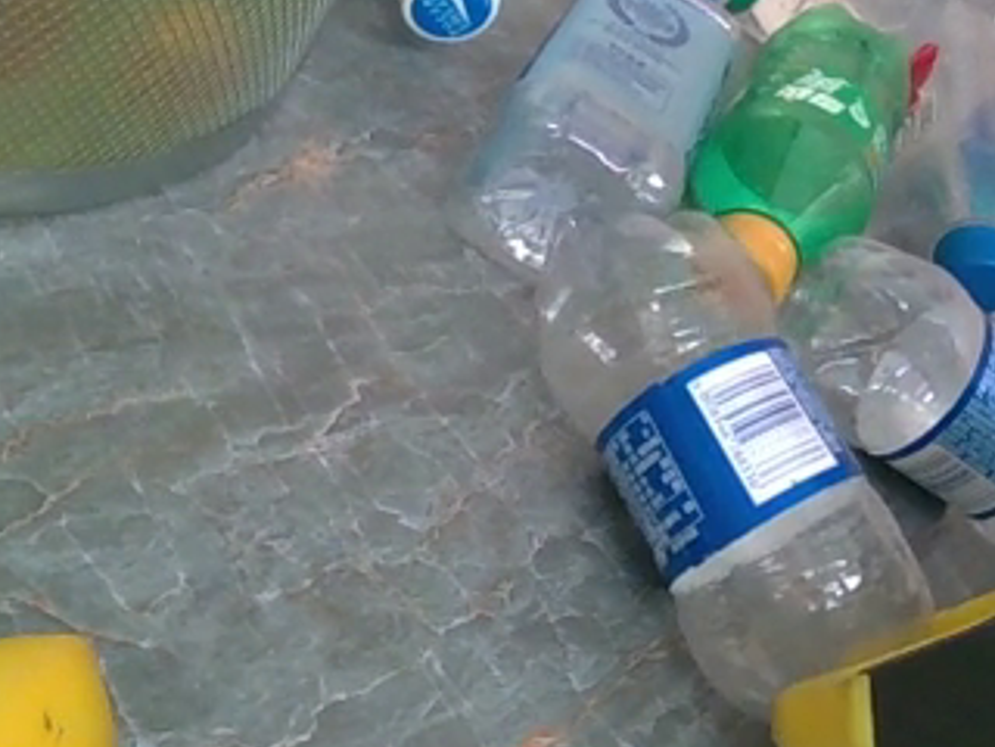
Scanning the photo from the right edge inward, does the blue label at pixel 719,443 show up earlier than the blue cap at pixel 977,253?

no

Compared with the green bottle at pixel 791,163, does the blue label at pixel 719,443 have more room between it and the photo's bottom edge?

no

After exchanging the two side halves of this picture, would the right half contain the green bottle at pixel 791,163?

no

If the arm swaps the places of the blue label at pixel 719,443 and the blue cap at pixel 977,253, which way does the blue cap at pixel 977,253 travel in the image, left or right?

left

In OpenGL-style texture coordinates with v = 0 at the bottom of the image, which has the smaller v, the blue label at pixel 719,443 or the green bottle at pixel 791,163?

the blue label

